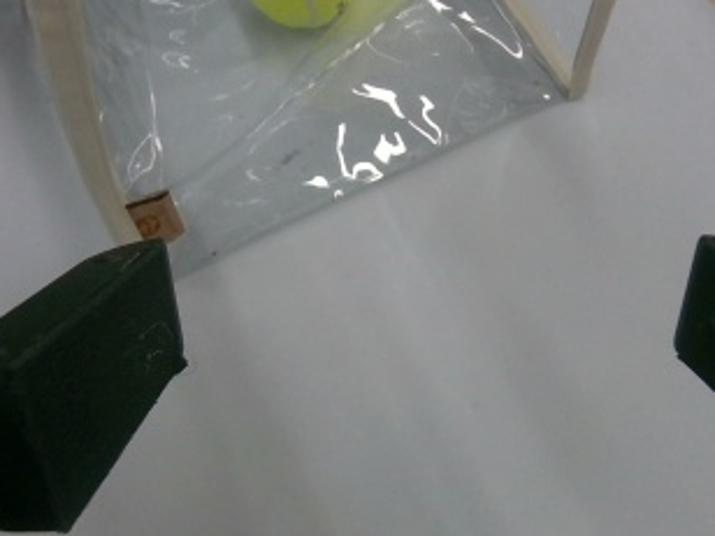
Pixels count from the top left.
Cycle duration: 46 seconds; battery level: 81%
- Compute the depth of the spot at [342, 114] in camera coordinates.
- 10.6 in.
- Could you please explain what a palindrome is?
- A palindrome is a word or phrase that reads the same forwards and backwards, such as "level".
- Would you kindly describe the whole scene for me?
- A clear plastic bag with beige trim lies on a plain white surface, with a bright yellow-green round object visible at the top. Two dark gripper jaws reach in from the left and right edges, with empty space between them.
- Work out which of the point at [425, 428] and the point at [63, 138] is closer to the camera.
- The point at [425, 428].
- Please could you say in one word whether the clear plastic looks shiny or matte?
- Shiny
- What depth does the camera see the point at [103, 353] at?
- 2.8 in.
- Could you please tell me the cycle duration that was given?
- 46 seconds
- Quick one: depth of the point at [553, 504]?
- 8.1 in.
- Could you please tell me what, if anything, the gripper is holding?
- Nothing; its jaws are open.
